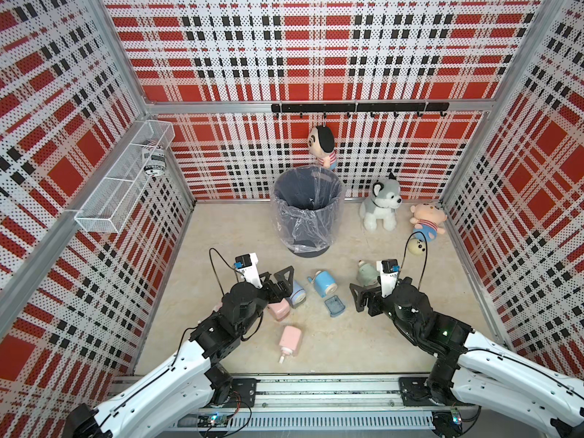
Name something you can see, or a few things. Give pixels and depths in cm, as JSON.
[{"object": "small striped can", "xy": [154, 163], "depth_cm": 77.9}, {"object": "hanging boy doll", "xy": [325, 154], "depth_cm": 94.6}, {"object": "grey white husky plush", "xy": [382, 205], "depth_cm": 102.6}, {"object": "white wire mesh shelf", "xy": [136, 165], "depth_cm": 81.6}]
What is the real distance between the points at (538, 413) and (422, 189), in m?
0.91
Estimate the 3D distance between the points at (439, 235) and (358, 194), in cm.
40.8
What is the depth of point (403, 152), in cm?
110.4
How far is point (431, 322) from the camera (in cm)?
57.6
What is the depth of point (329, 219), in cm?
86.0
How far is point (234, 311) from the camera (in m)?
0.55
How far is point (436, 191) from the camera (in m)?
1.24
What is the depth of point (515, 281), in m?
0.87
